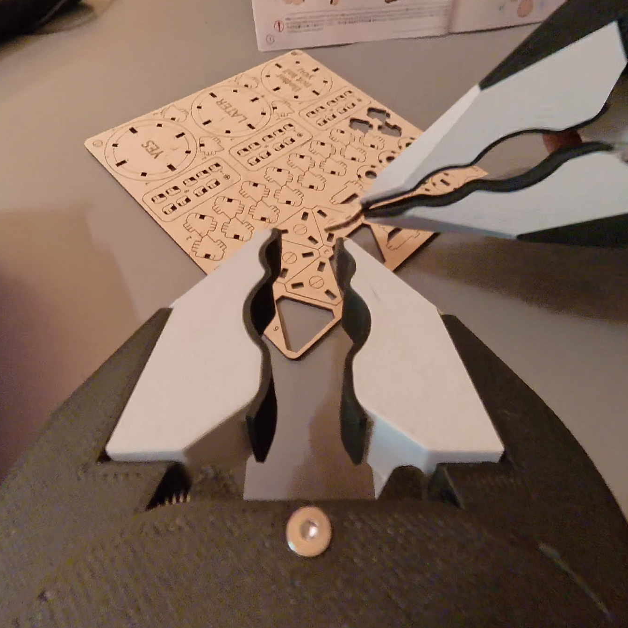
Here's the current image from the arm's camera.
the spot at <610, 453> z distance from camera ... 17.6 centimeters
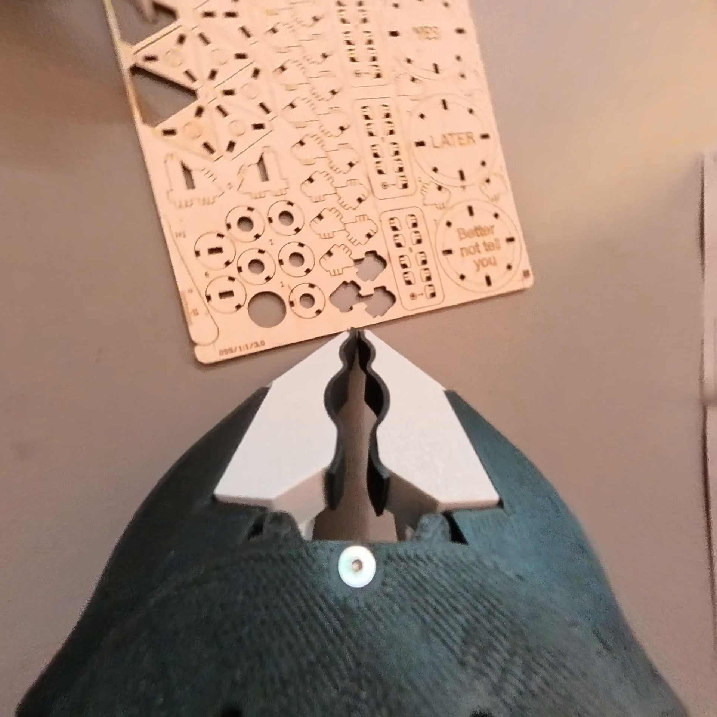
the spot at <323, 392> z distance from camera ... 9.3 centimeters
